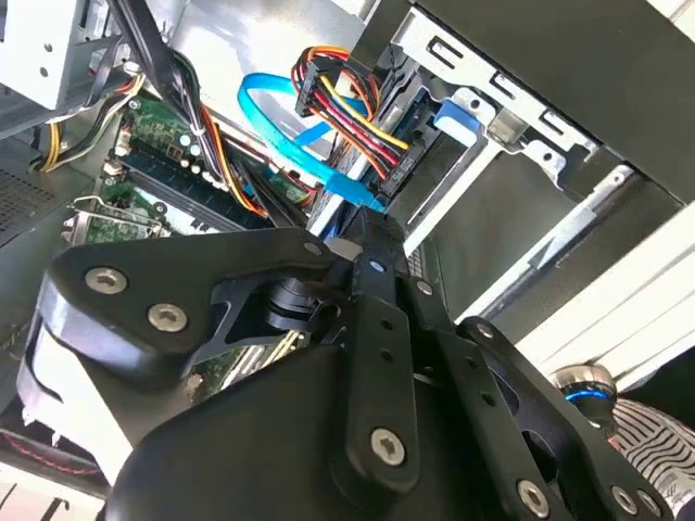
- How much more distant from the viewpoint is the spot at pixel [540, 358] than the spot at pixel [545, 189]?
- about 22.2 cm
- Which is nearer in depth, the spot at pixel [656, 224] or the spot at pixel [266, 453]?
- the spot at pixel [266, 453]
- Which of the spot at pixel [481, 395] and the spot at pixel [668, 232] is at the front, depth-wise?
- the spot at pixel [481, 395]
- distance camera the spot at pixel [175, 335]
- about 7.2 cm
